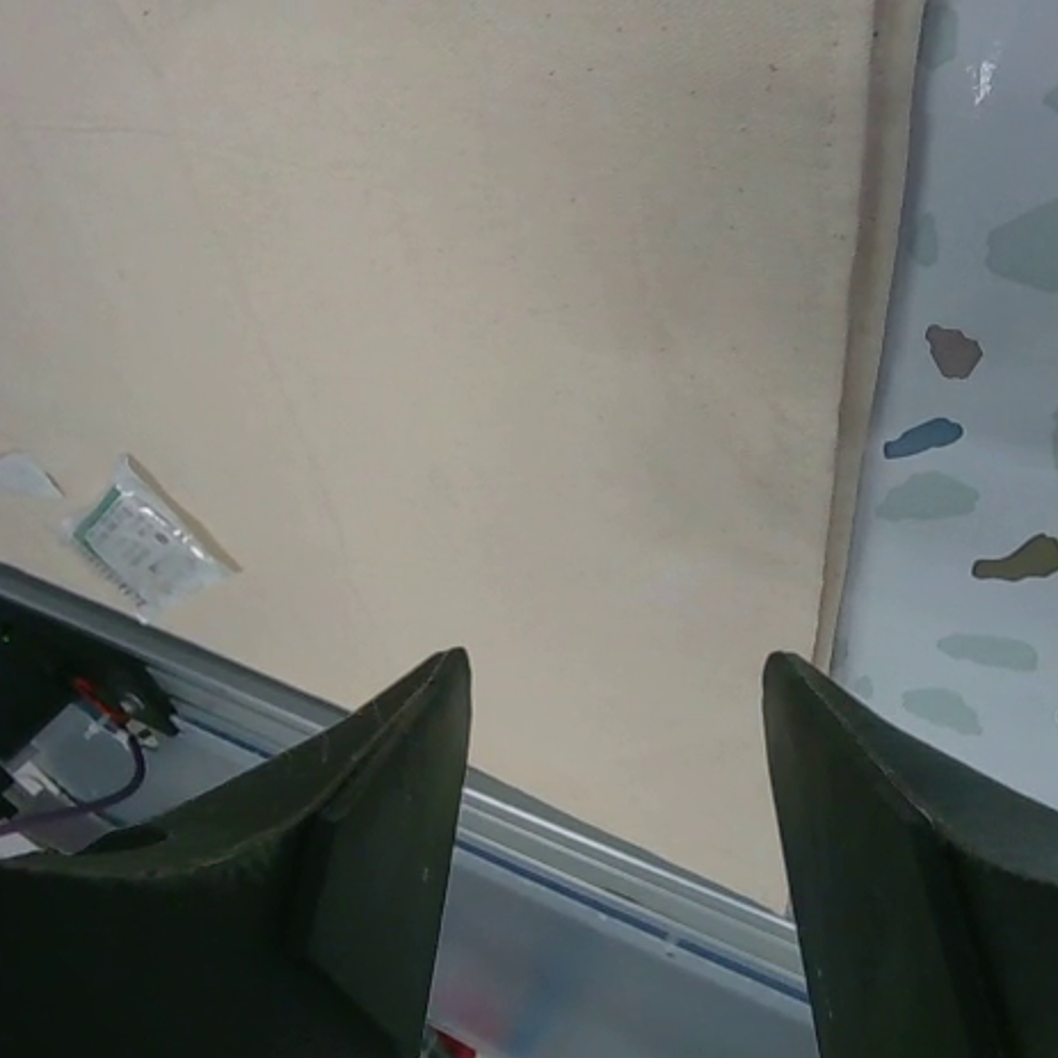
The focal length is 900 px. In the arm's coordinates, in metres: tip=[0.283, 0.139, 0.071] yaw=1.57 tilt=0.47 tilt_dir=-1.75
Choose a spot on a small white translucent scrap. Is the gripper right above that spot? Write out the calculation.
Small white translucent scrap: at (7, 474)
Going straight down, the gripper lands at: (745, 467)
Error right in the picture ≈ -0.335 m
Error up in the picture ≈ -0.132 m
Picture right, in the arm's axes = (cos(yaw), sin(yaw)) = (cos(1.57), sin(1.57)) = (0.001, 1.000)
Picture up, in the arm's axes = (-sin(yaw), cos(yaw)) = (-1.000, 0.001)
Move = error right × picture right + error up × picture up = -0.335 × (0.001, 1.000) + (-0.132) × (-1.000, 0.001) = (0.132, -0.335) m
New position = tip + move = (0.283, 0.139) + (0.132, -0.335) = (0.415, -0.196) m
Length of the move = √(0.132² + (-0.335)²) = 0.360 m
Lined up (within 0.02 m)? 0.360 ≥ 0.02, so no
